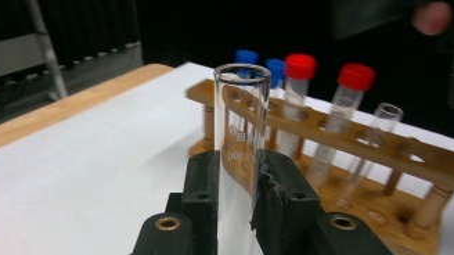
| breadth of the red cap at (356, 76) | 2.2cm. |
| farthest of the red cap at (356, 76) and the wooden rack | The wooden rack. |
